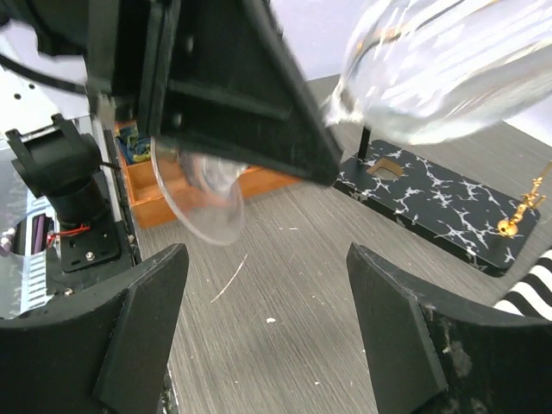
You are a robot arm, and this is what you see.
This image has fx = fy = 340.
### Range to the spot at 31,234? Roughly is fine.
The camera is 47 centimeters from the spot at 31,234.

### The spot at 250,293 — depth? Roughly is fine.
That's 40 centimeters.

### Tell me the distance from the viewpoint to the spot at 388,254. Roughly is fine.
Around 43 centimeters.

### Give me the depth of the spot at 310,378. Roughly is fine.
Its depth is about 33 centimeters.

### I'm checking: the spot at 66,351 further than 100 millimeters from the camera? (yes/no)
No.

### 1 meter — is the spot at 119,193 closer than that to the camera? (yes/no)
Yes.

